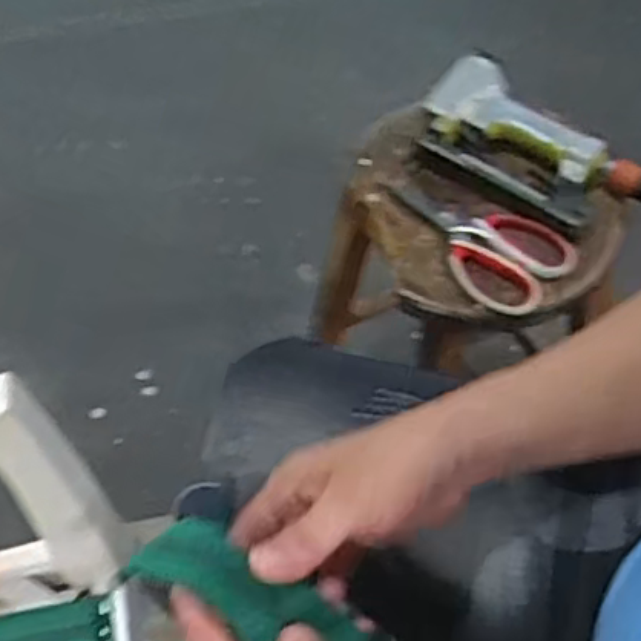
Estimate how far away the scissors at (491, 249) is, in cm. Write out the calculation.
Opposite edges: (387, 191), (577, 250)
Physical size across the view ≈ 17.5 cm
Apparent size = √((577 - 387)² + (250 - 191)²) = 199 px
Focal length ≈ 890 px
Distance = focal length × physical size / apparent size = 890 × 17.5 / 199 = 78.3 cm
